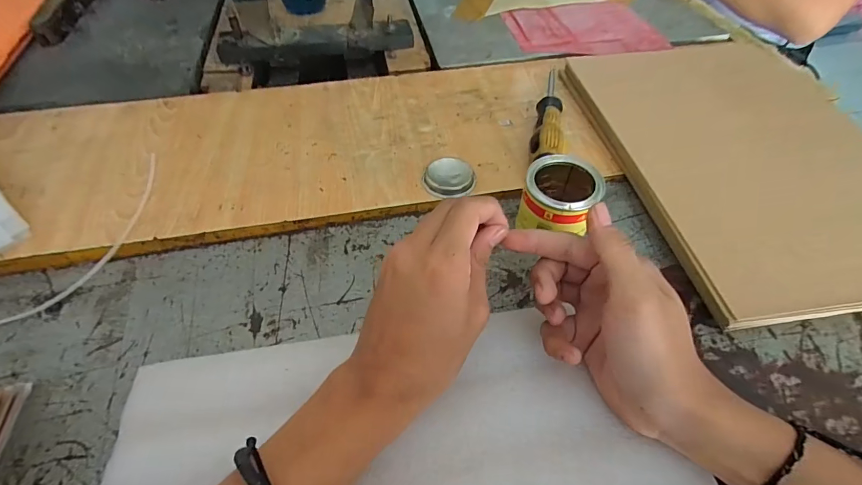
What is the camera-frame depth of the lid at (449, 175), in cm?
37.5
